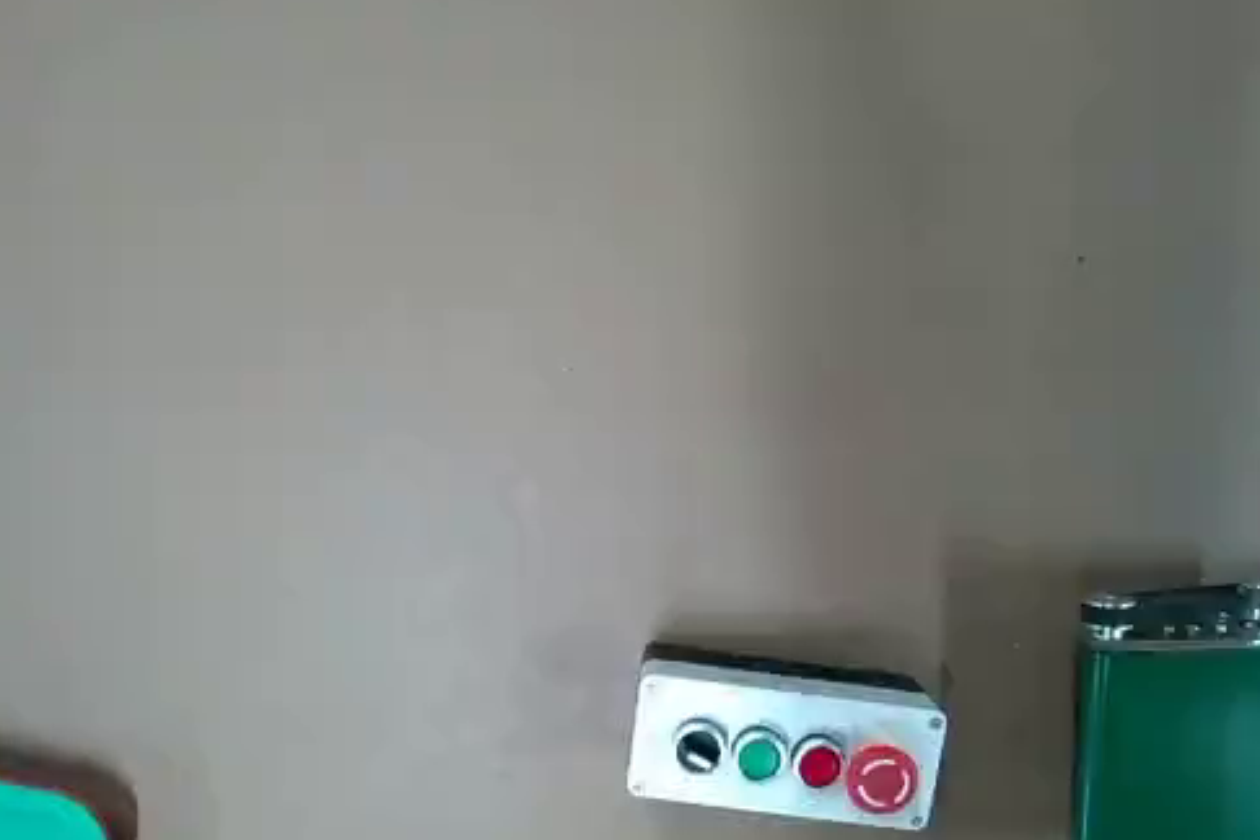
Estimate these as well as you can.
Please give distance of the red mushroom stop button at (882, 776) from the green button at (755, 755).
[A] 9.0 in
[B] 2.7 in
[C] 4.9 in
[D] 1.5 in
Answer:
B
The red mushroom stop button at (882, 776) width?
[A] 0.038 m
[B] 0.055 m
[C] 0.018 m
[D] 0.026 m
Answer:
A
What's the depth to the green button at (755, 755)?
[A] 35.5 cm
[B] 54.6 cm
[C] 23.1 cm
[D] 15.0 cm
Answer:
B
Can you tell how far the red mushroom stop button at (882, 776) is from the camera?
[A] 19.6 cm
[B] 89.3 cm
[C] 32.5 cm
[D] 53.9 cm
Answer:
D
